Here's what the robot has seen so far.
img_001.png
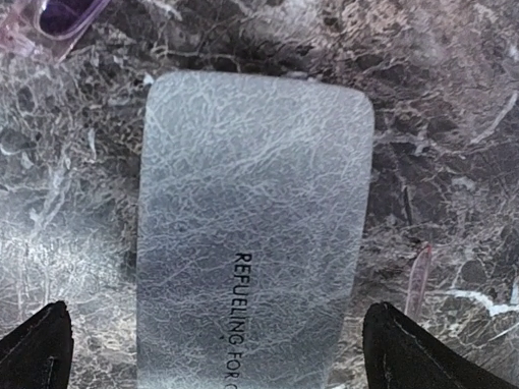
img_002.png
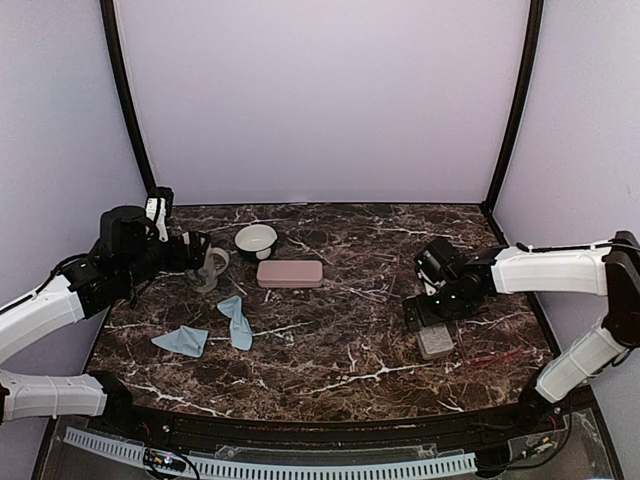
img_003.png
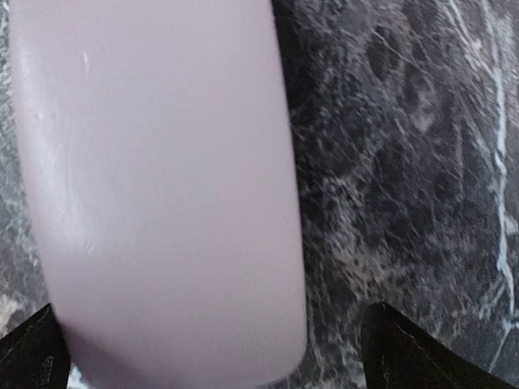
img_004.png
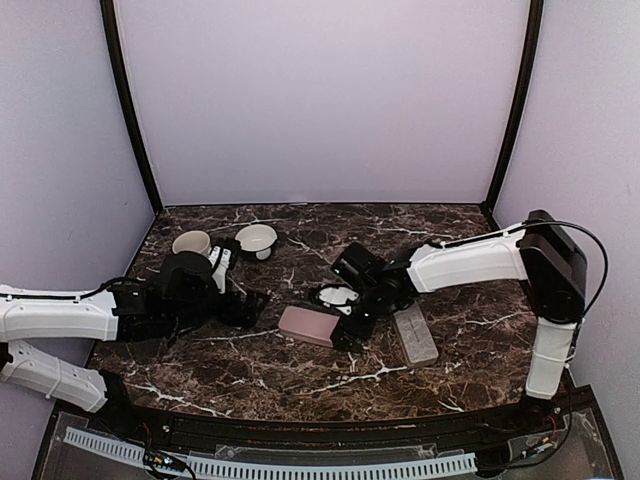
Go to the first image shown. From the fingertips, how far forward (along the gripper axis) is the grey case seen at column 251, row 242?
0.5 inches
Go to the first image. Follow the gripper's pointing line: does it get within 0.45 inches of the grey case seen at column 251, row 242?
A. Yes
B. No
B
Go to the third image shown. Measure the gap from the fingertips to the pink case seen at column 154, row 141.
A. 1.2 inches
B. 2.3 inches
B
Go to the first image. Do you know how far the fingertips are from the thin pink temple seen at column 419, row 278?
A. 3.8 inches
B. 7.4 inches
A
